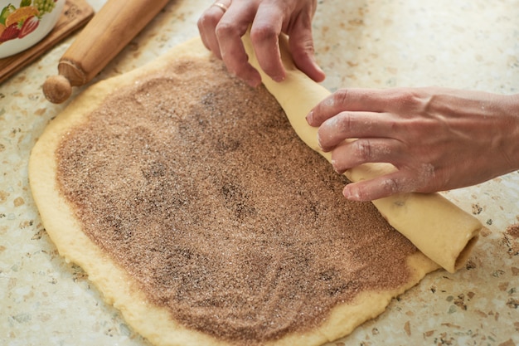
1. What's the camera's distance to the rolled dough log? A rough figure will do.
73 cm.
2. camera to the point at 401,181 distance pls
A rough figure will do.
71 cm.
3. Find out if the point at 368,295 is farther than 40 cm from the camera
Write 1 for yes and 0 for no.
1
